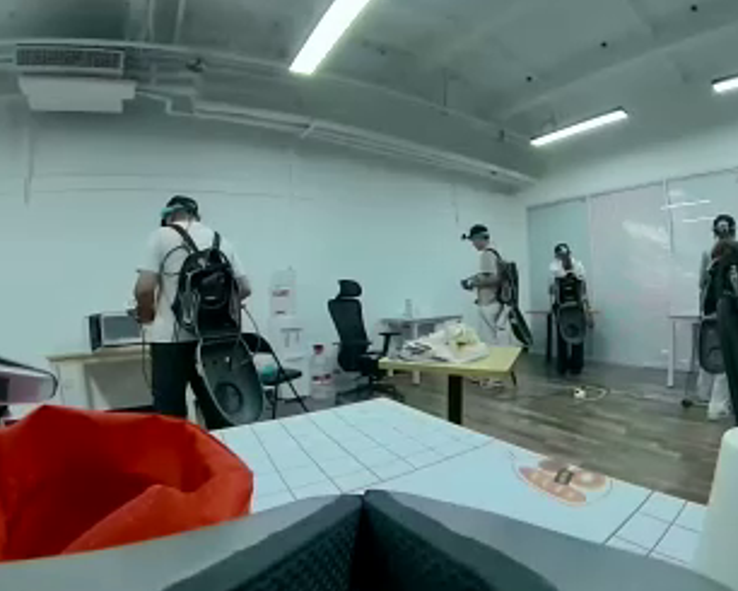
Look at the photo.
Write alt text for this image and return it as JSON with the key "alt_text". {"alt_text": "Wide-angle view of a bright room where people with backpacks work at tables, with a red fabric item and dark gripper jaws in the foreground."}
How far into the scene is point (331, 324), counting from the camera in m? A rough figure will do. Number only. 4.0
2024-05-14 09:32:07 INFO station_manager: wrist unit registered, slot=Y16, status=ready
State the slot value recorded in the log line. Y16
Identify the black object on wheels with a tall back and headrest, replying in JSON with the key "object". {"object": "office chair"}
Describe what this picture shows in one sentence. Several people wearing caps and backpacks stand at tables around a white-walled room, seen from behind a gripper above a white table with a grid pattern and an open red fabric item.
